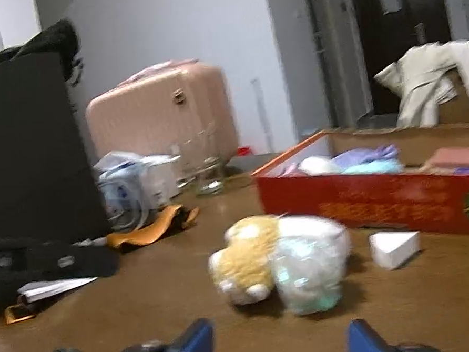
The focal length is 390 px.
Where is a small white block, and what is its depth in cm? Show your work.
Position in the image: (393, 248)
Opposite edges: (395, 231), (395, 269)
Apparent span = 269 - 231 = 38 px
Physical span ≈ 3.8 cm
Distance from the camera = focal length · physical span / apparent span = 390 · 3.8 / 38 = 39.0 cm
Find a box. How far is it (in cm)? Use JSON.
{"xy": [390, 205], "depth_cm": 41.2}
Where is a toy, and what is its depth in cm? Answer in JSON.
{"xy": [248, 258], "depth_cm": 34.7}
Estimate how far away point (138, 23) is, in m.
3.06
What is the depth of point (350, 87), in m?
4.31
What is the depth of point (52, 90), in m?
0.48
